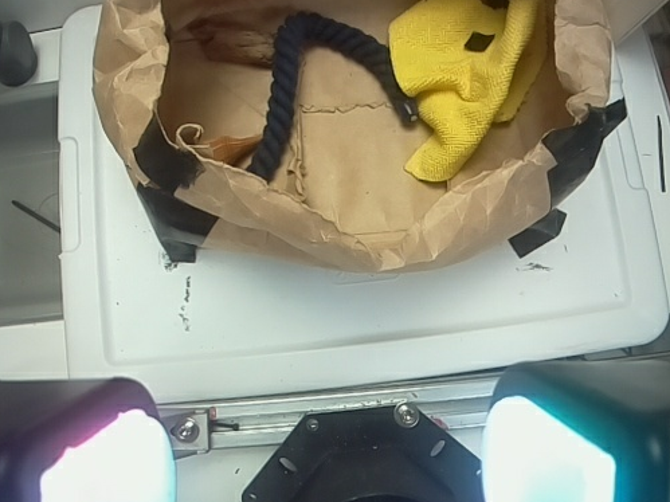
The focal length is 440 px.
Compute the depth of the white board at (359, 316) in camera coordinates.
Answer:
Approx. 299 mm
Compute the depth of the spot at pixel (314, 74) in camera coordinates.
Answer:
Approx. 320 mm
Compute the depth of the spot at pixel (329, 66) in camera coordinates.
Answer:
Approx. 321 mm
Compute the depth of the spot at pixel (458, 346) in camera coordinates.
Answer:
Approx. 297 mm
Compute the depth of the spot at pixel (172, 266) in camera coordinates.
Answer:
Approx. 300 mm
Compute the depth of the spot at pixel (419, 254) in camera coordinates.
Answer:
Approx. 184 mm
